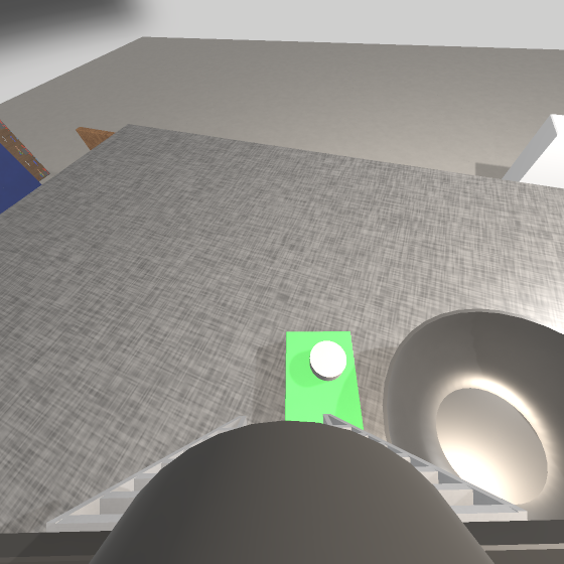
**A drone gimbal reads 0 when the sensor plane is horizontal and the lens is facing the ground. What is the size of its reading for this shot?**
34°

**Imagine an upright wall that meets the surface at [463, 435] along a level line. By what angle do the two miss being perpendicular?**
0°

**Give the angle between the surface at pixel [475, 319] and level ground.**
66°

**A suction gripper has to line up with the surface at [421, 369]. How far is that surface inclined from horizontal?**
40°

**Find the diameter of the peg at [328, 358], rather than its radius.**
31 mm

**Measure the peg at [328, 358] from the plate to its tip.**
14 mm

